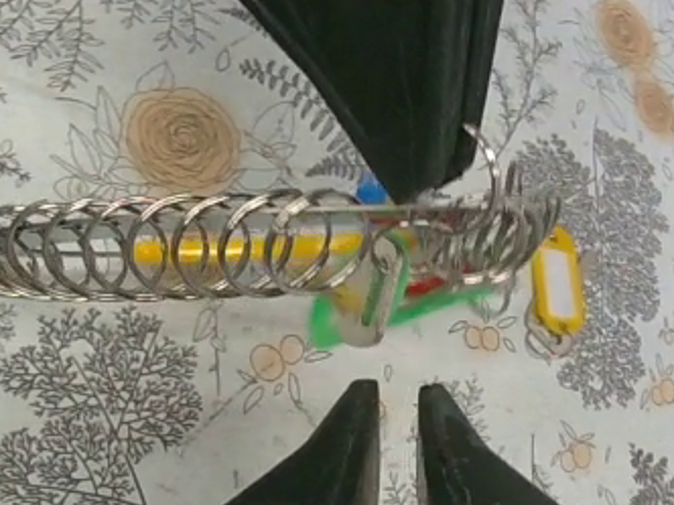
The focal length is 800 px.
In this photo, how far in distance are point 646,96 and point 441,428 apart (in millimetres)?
317

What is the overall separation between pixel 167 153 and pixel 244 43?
5.4cm

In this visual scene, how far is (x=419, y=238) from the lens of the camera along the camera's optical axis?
14.5cm

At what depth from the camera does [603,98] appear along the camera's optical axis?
36.9cm

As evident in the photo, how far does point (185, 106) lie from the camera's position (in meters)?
0.278

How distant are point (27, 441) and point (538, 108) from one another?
0.801 feet

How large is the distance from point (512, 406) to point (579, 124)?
0.138m

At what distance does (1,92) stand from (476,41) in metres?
0.172

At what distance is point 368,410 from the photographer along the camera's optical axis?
5.03 inches

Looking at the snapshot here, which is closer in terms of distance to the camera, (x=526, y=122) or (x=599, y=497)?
(x=599, y=497)

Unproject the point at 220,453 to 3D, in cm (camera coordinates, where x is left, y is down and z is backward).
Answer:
(3.6, 6.3, -24.8)

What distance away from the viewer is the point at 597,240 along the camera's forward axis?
0.341m

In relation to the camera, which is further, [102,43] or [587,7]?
[587,7]

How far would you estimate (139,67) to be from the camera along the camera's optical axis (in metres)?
0.275

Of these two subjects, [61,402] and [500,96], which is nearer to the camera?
[61,402]

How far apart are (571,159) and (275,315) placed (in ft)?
0.525

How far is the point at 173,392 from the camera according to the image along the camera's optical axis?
0.814ft

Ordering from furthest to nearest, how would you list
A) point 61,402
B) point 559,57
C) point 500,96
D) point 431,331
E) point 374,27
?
point 559,57
point 500,96
point 431,331
point 61,402
point 374,27

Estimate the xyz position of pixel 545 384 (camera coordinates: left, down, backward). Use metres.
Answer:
(-0.082, 0.052, -0.308)

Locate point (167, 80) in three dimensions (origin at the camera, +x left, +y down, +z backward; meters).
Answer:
(0.057, -0.058, -0.278)

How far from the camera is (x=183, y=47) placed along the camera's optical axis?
284 mm

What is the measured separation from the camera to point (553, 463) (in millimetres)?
299

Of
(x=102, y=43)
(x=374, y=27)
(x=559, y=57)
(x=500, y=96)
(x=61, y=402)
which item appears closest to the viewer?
(x=374, y=27)
